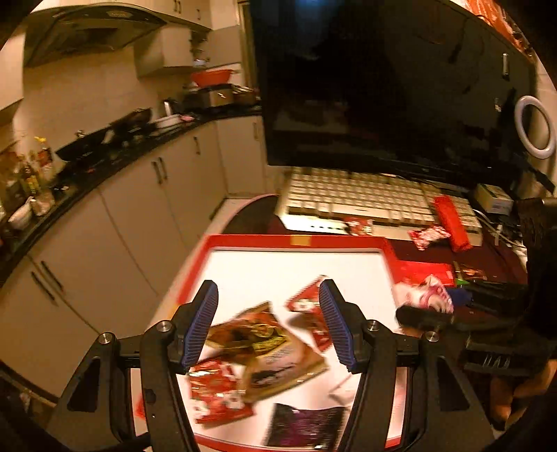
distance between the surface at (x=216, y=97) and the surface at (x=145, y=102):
590 mm
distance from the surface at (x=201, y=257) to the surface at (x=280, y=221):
149 mm
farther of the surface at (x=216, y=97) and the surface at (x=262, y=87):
the surface at (x=216, y=97)
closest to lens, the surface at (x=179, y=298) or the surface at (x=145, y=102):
the surface at (x=179, y=298)
